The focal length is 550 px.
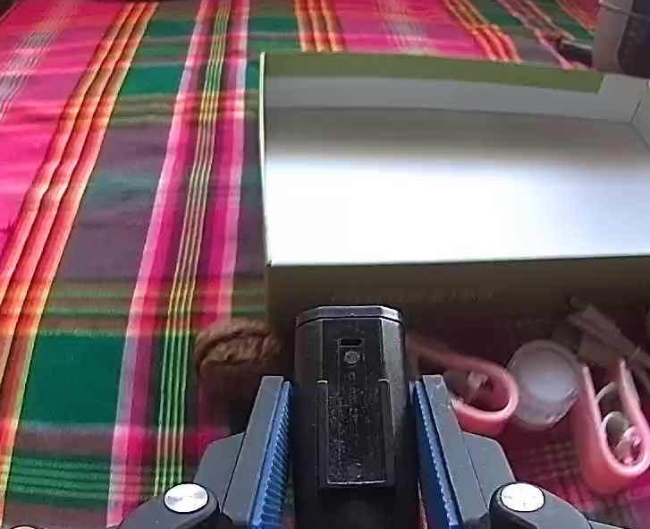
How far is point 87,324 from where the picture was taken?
194 mm

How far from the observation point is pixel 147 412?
174mm

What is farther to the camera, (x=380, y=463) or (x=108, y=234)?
(x=108, y=234)

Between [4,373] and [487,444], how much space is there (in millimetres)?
170

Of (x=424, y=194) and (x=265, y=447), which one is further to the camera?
(x=424, y=194)

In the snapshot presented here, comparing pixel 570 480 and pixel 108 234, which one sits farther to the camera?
pixel 108 234

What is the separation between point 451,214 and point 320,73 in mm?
104

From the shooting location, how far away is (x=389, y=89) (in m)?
0.29

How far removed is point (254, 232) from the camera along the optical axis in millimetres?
230

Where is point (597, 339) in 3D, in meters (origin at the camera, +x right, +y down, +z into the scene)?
(0.105, 0.030, 0.193)

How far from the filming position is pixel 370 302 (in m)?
0.19

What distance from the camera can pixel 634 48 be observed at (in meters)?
0.32

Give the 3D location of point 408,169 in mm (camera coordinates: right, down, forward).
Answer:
(40, -46, 263)

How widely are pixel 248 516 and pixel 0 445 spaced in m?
0.13

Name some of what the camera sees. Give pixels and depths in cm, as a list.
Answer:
- open green-and-white box (485, 182): 26.1 cm

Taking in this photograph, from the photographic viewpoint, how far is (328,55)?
0.891ft

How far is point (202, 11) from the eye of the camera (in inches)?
15.24

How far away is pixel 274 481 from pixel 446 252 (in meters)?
0.15
